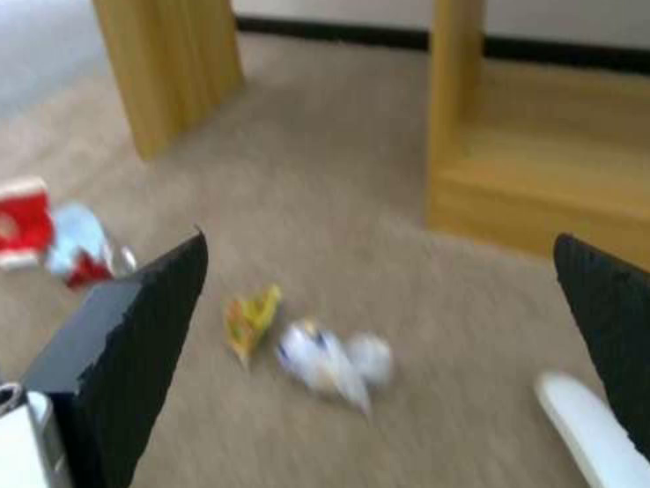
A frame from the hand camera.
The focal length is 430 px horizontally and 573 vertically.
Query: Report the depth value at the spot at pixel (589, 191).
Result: ~55.7 cm
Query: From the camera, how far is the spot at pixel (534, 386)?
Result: ~48.5 cm
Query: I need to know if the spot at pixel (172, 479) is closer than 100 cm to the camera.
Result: Yes
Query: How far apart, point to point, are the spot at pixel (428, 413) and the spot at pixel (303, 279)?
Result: ~25.0 cm
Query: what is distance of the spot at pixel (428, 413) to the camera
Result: ~48.3 cm
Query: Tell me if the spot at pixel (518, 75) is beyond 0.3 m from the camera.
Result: Yes
